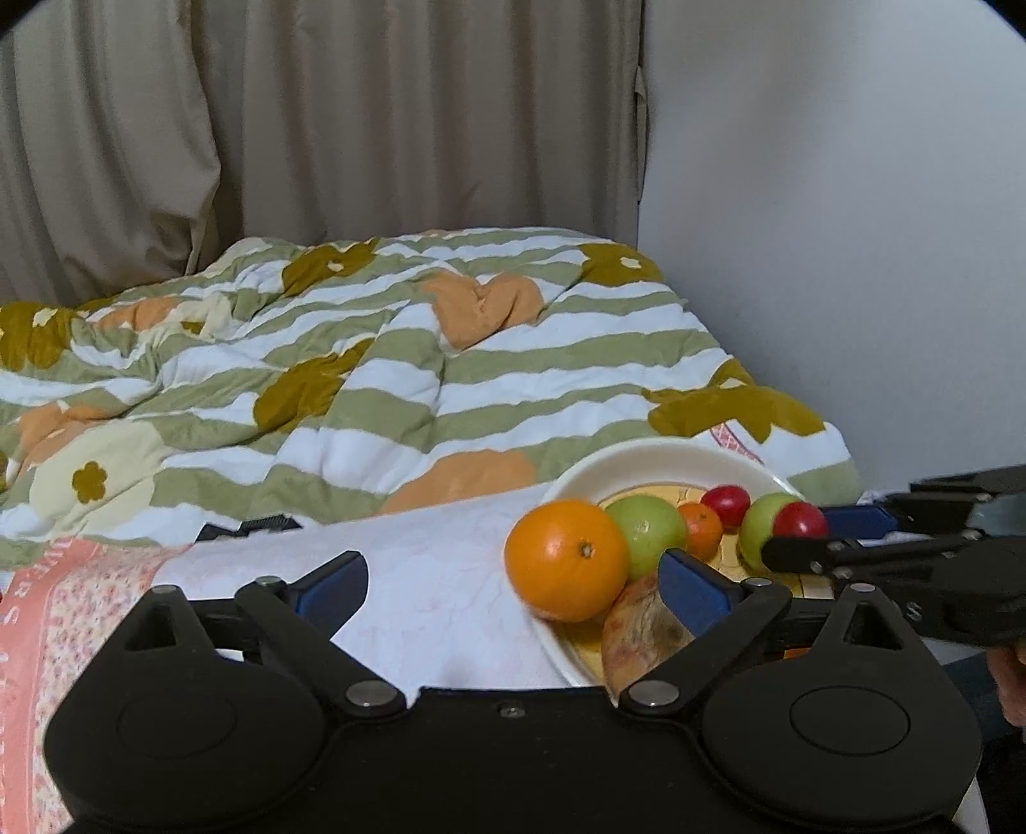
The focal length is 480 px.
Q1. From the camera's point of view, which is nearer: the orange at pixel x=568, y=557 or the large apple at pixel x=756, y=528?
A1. The orange

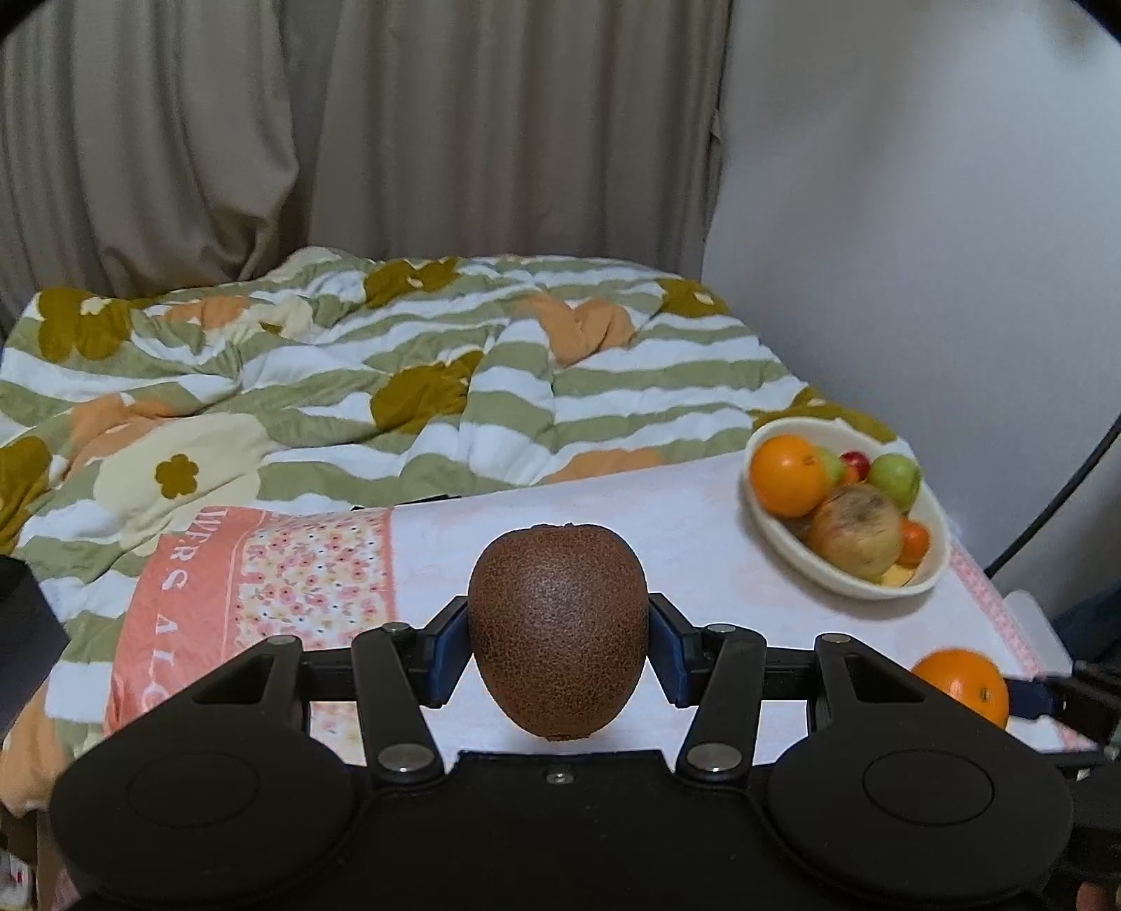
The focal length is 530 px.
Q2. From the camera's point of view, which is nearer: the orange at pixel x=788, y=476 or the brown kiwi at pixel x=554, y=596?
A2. The brown kiwi

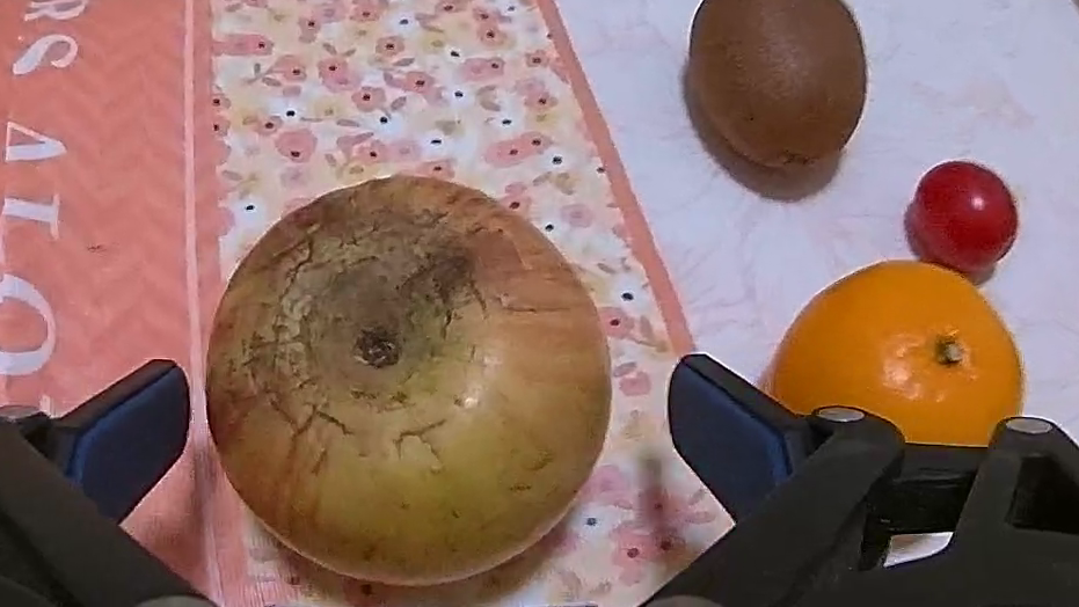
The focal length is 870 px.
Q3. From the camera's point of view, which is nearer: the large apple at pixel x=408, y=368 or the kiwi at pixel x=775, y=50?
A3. The large apple

